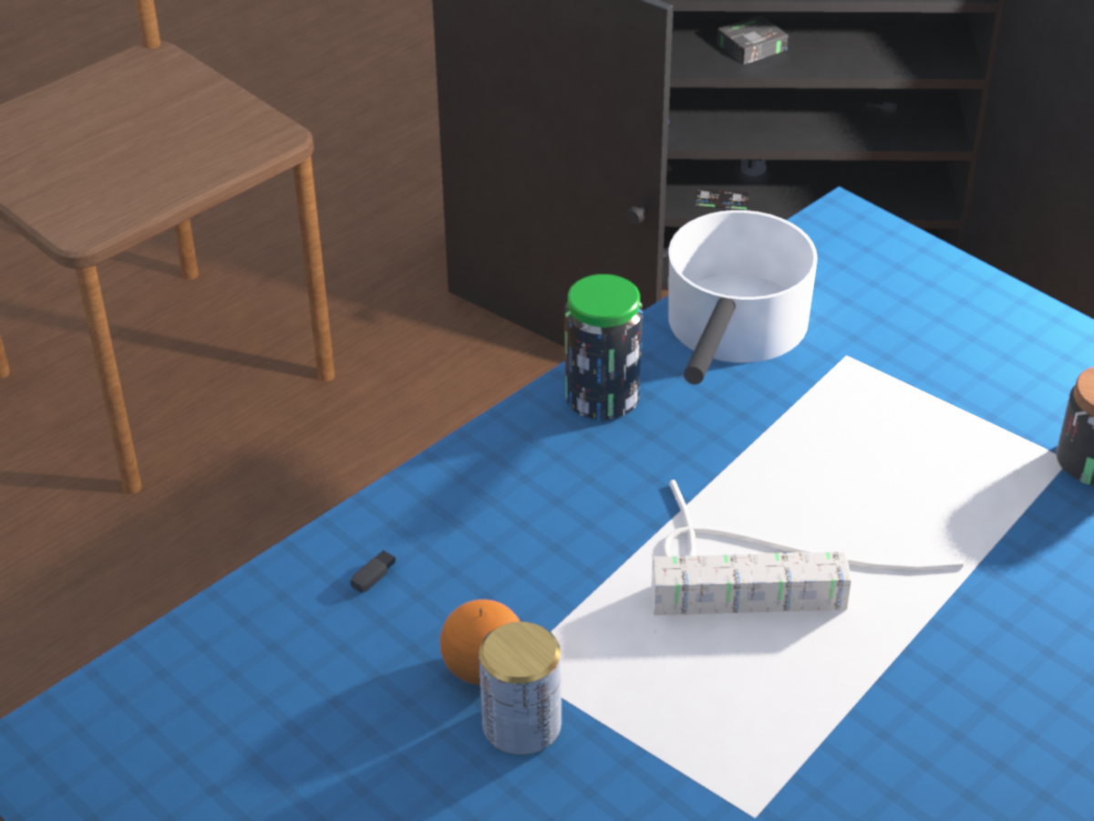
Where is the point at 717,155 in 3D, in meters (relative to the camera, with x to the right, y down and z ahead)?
(0.277, -0.415, 3.064)

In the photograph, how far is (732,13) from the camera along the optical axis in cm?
309.3

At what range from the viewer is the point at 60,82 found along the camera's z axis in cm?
290.6

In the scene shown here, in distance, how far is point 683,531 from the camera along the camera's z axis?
77.14 inches

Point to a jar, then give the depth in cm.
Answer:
(603,347), 202.1 cm

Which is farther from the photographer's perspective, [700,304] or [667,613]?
[700,304]

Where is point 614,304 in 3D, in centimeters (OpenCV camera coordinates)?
(7.2, -11.4, 201.6)

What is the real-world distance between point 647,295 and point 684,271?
0.685 metres

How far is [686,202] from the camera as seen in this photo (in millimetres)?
3184

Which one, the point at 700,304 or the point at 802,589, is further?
the point at 700,304

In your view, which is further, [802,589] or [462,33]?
[462,33]

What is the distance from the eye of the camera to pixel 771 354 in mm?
2172

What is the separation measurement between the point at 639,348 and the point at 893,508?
32.4 cm

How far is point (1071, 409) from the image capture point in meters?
1.979

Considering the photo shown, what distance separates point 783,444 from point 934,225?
1.199 metres

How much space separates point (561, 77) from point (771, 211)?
53.8cm

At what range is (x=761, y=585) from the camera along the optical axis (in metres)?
1.854

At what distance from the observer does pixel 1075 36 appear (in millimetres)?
2686
